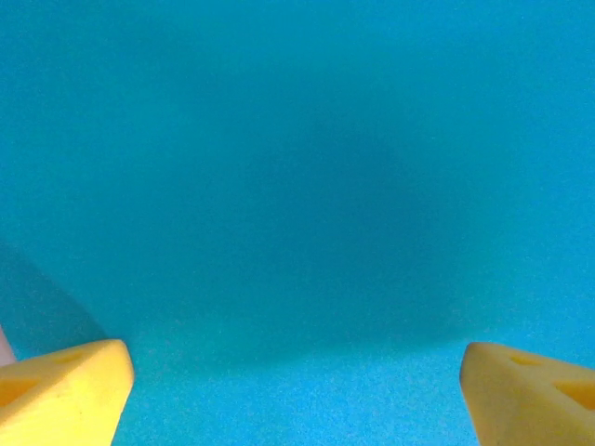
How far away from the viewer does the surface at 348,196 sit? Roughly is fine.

Approx. 9 cm.

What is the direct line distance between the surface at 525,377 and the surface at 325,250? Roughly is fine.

Approx. 5 cm.

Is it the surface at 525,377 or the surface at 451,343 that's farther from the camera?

The surface at 451,343.

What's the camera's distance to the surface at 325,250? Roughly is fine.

Approx. 9 cm.

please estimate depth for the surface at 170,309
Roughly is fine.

Approx. 9 cm.

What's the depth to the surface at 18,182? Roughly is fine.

Approx. 8 cm.

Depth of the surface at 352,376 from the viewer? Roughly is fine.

Approx. 10 cm.

